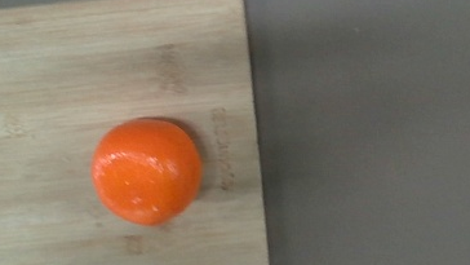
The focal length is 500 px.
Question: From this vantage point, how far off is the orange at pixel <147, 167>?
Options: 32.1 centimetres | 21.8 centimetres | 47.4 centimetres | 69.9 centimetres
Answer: 32.1 centimetres

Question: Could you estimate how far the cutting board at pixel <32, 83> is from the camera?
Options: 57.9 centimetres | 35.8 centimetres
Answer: 35.8 centimetres

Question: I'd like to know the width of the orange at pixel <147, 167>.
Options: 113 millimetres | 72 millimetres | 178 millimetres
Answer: 72 millimetres

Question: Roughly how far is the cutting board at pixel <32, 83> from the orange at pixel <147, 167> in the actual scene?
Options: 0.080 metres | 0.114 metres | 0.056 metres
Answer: 0.114 metres

